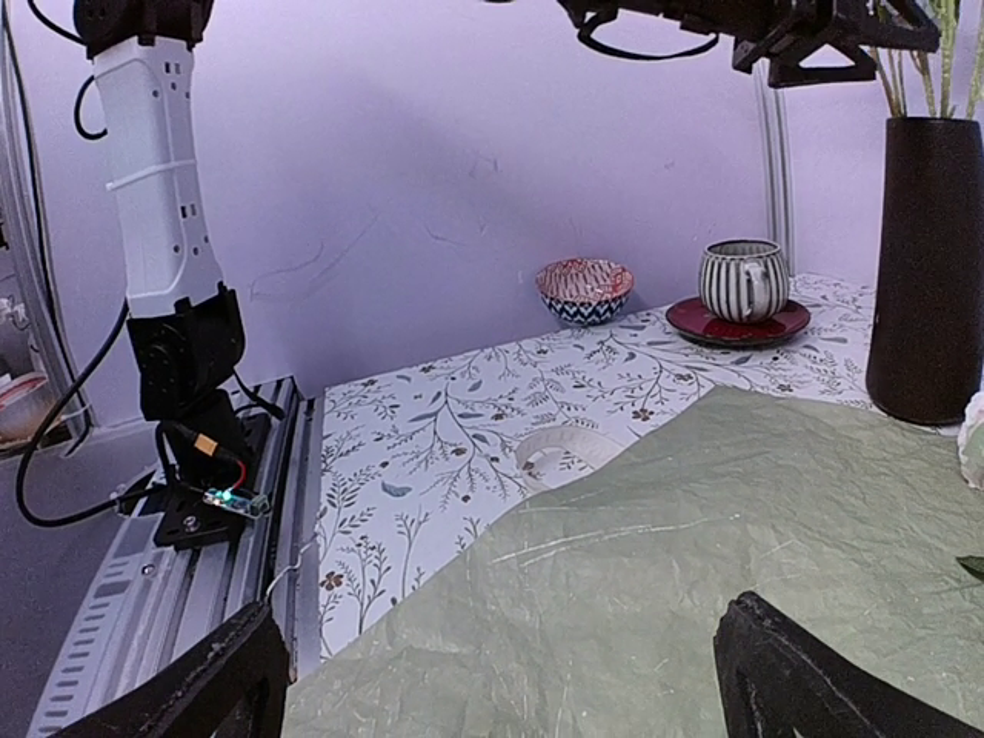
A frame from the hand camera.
1. How far past the fingertips, in the pointing direction, is the black vase (centimetres)? Digits only.
18.9
2. Give the horizontal offset in the image from the fingertips to the black vase. Use centimetres.
right by 29.2
